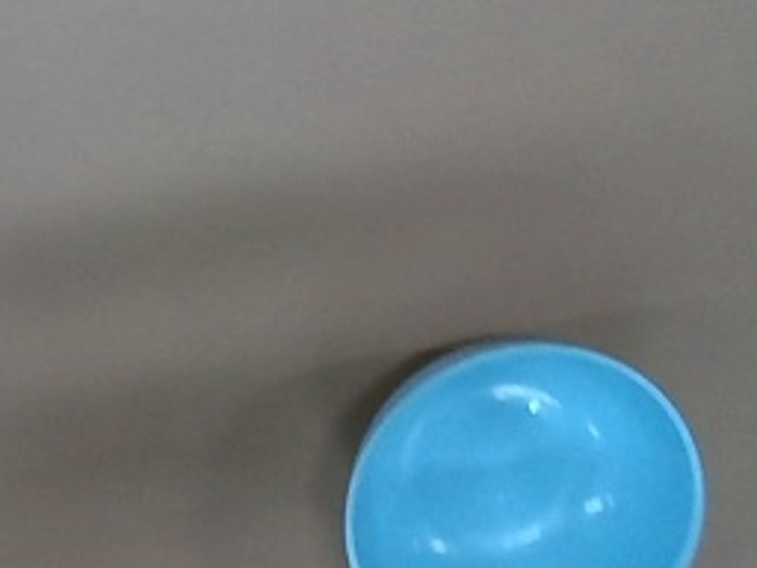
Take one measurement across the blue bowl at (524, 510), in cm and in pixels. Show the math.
Real size: about 13.1 cm
Edges: (347, 508), (702, 508)
Size in pixels = 702 - 347 = 355 px
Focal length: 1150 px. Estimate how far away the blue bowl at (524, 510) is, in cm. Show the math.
Depth = focal length * real size / size in pixels = 1150 * 13.1 / 355 = 42.4 cm
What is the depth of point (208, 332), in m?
0.45
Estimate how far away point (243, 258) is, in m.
0.45
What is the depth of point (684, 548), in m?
0.43
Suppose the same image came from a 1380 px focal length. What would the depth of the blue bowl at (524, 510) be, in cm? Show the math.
Depth = focal length * real size / size in pixels = 1380 * 13.1 / 355 = 50.9 cm
